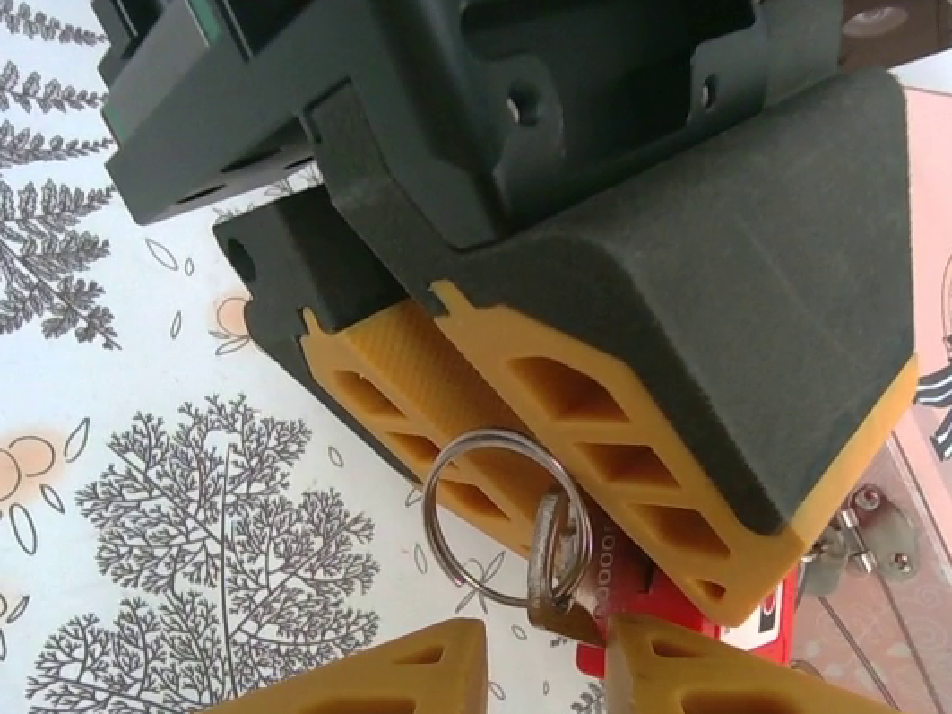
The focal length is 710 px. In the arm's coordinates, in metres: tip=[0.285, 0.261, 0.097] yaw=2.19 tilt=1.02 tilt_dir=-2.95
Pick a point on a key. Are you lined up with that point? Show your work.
Key: at (554, 573)
Where the gripper would land, going straight down: (545, 652)
Offset right in the image ≈ -0.001 m
Offset up in the image ≈ 0.009 m
Image right, in the arm's axes = (cos(yaw), sin(yaw)) = (cos(2.19), sin(2.19)) = (-0.580, 0.814)
Image up, in the arm's axes = (-sin(yaw), cos(yaw)) = (-0.814, -0.580)
Move = offset right · image right + offset up · image up = -0.001 · (-0.580, 0.814) + 0.009 · (-0.814, -0.580) = (-0.007, -0.006) m
Target = tip + move = (0.285, 0.261) + (-0.007, -0.006) = (0.278, 0.255) m
Length of the move = √((-0.007)² + (-0.006)²) = 0.009 m
Lined up (within 0.02 m)? 0.009 < 0.02, so yes
